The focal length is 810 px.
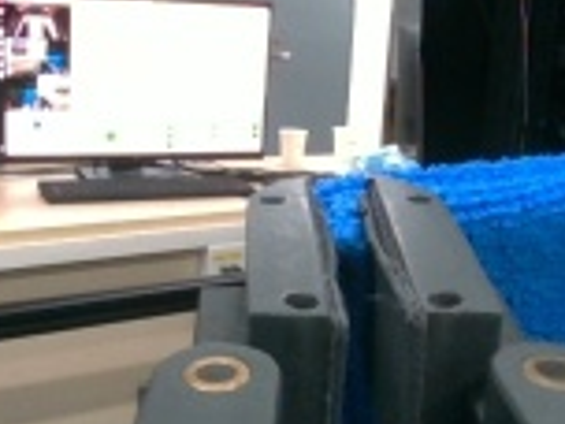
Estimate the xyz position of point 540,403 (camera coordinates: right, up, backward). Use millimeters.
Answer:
(21, -16, -68)

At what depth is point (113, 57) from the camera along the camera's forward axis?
1.68 m

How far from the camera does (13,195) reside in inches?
61.08

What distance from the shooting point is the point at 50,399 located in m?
1.43

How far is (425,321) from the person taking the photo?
0.254 ft

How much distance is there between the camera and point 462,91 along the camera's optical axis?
141.6 cm

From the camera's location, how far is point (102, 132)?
1.71 metres

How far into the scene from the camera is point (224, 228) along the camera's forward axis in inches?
59.25

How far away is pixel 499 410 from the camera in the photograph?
0.07 m

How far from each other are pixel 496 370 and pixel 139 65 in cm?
170.2

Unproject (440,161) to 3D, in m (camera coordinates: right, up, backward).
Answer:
(0.278, 0.089, -1.439)

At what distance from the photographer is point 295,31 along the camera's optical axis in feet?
16.98

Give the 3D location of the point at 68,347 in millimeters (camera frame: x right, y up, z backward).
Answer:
(-383, -242, -1435)
